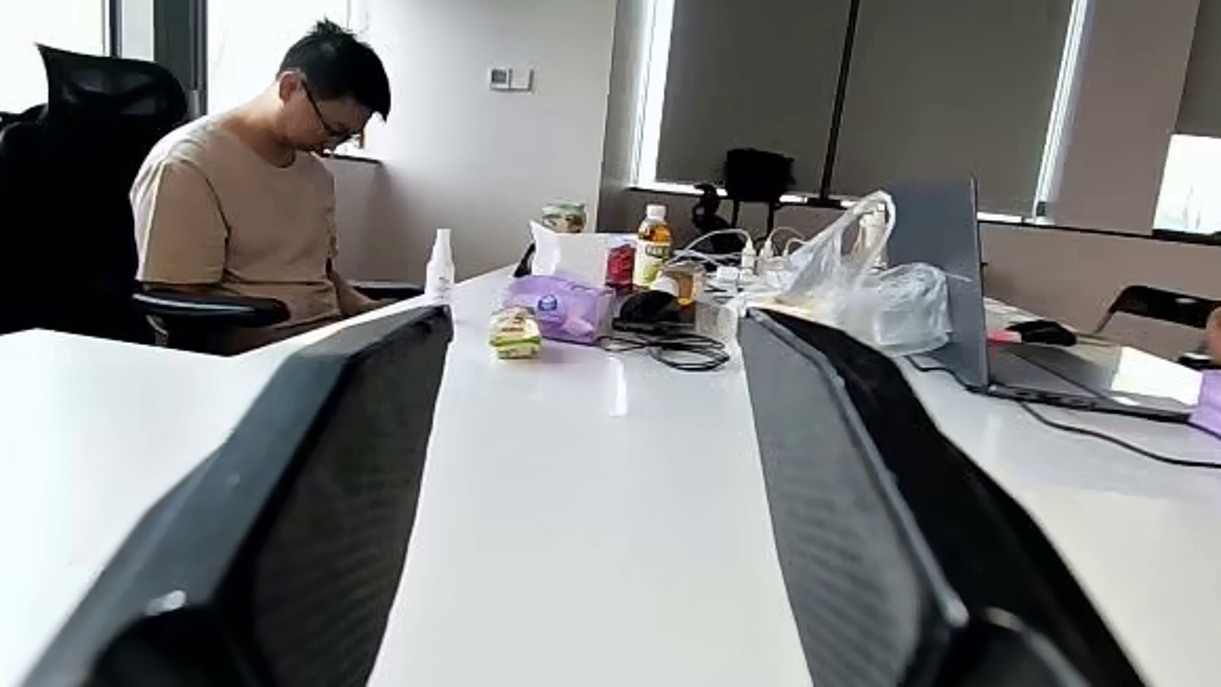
Length of the purple box at column 570, row 309 (longest side), in inches? -> Maybe 5.2 inches.
What distance is the laptop from the camera at, in inches? -> Around 31.6 inches.
What's the minimum gripper opening that fits around the purple box at column 570, row 309, in inches? -> Best guess: 2.8 inches.
